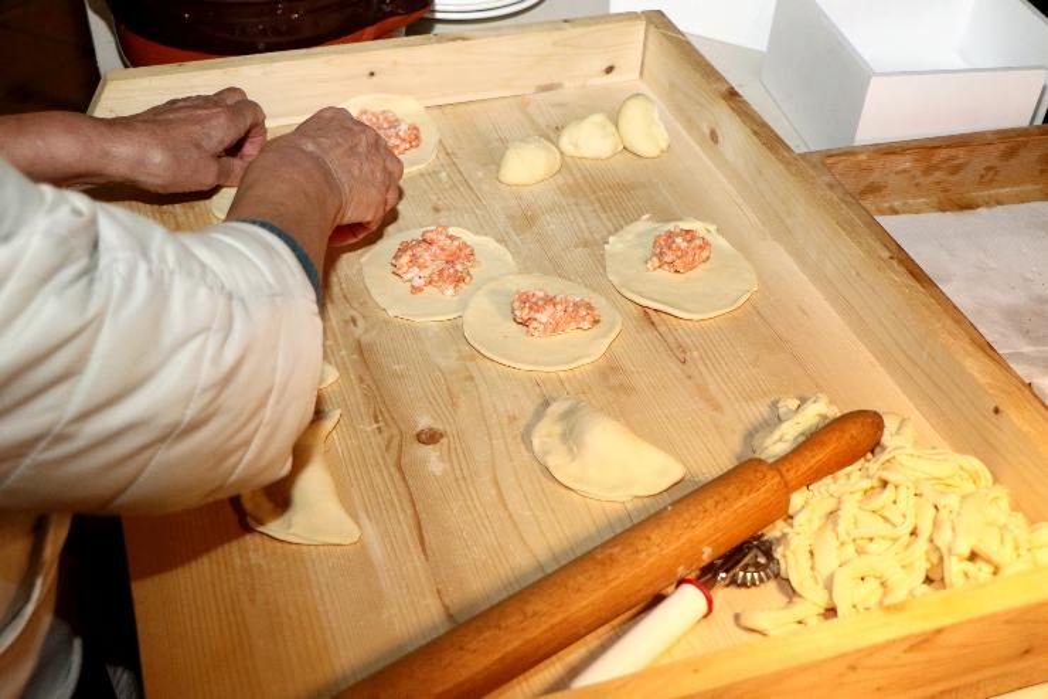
What is the true length of the small dough ball near (591,138), not its size in pixels? Answer in centimetres. Answer in JSON.
=> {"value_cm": 6}
How long is the dough disc with filling near (514,336) please? Answer in centimetres. Answer in JSON.
=> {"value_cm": 12}
closer to camera: the dough disc with filling near (514,336) or the small dough ball near (591,138)? Answer in JSON.
=> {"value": "dough disc with filling"}
